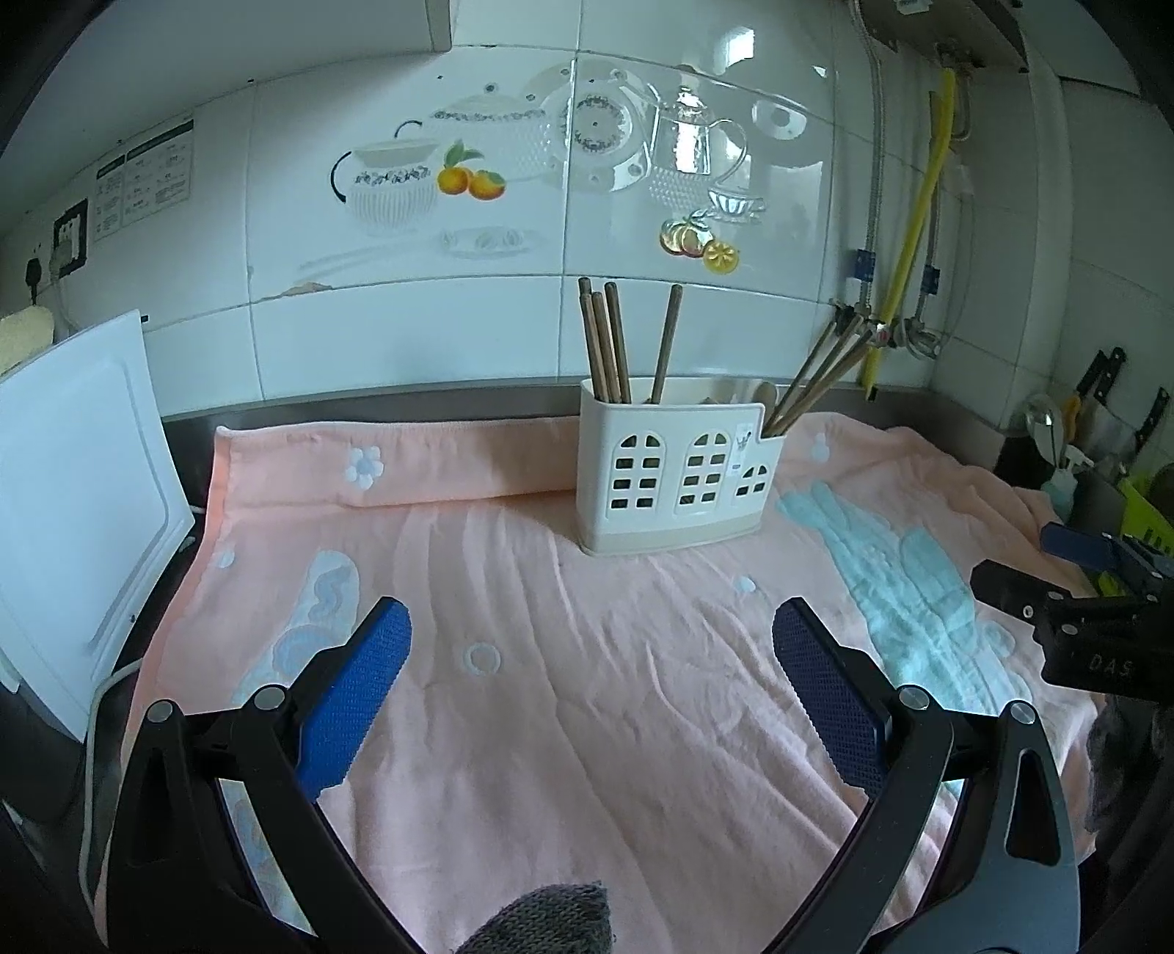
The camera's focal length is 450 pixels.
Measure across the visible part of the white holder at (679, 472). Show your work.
True size ≈ 15.6 cm
Edges: (679, 378), (679, 547)
Size in the image = 547 − 378 = 169 px
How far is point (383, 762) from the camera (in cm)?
20.7
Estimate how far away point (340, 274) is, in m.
0.359
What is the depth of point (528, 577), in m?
0.366
